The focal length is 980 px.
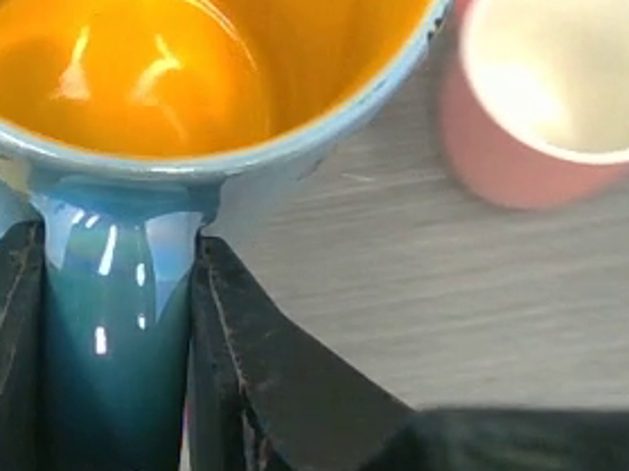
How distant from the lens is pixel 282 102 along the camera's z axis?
0.609 feet

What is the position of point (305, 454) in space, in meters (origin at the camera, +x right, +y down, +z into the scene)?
(-0.001, 0.015, 0.069)

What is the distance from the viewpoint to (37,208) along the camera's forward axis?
0.430 ft

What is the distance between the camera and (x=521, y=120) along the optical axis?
45.4cm

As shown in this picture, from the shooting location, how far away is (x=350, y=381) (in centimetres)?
9.2

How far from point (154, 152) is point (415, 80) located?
301 mm

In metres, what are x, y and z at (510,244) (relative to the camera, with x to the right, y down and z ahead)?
(0.082, 0.003, 0.448)

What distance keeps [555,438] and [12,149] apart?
90 millimetres

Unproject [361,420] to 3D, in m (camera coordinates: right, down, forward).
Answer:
(0.003, 0.015, 0.082)

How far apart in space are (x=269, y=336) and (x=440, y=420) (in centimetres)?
6.3

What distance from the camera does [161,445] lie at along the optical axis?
0.130 metres

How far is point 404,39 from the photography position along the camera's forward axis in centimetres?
13.0

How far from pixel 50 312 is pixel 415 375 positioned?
0.321 meters

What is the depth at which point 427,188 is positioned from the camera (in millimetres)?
451

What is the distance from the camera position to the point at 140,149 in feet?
0.581

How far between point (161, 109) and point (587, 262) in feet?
1.001

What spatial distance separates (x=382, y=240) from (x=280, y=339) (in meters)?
0.344

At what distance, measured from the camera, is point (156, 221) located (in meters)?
0.124
